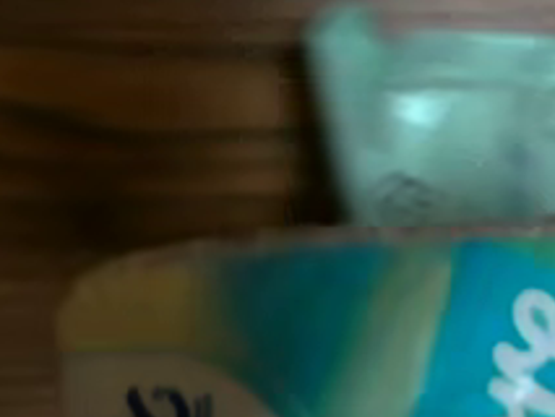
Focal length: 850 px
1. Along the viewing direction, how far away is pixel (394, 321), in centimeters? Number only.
6.1
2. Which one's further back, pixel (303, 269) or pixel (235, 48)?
pixel (235, 48)
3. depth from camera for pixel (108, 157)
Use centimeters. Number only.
13.9
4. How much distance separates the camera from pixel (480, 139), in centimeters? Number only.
11.7
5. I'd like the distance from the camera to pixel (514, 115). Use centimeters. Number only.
11.8
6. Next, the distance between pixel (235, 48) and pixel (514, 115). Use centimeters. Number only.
4.4
